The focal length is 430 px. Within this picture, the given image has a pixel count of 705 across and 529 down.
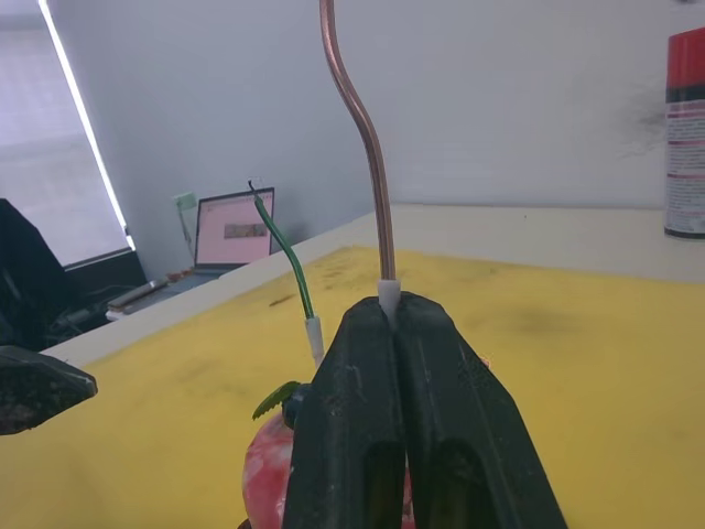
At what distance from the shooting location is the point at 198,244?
1.373 metres

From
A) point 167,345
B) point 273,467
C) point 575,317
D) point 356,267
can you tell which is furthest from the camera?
point 356,267

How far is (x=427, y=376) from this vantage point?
6.7 centimetres

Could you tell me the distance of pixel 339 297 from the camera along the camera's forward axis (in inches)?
17.06

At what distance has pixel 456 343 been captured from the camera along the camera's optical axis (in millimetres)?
75

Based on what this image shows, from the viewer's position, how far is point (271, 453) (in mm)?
130

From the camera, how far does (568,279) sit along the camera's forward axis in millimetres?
358

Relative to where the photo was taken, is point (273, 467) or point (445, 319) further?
point (273, 467)

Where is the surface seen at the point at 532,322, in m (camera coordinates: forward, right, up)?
(0.304, 0.127, -0.039)

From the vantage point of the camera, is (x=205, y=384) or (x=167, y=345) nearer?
(x=205, y=384)

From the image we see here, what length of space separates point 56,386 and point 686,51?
499 mm

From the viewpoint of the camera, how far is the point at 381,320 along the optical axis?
3.25 inches

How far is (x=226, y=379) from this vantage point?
32.2cm

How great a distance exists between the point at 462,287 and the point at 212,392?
0.227 meters

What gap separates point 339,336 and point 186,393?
277mm

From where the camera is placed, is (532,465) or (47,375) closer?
(532,465)

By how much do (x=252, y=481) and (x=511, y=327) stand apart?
228 mm

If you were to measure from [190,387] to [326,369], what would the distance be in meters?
0.287

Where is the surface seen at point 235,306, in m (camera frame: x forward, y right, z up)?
(0.474, -0.129, -0.044)

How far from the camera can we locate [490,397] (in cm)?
6.6

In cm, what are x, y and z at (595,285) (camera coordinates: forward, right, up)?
(33.8, 19.1, -1.5)

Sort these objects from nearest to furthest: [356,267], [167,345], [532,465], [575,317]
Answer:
[532,465]
[575,317]
[167,345]
[356,267]

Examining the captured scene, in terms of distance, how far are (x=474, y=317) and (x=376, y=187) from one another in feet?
0.832
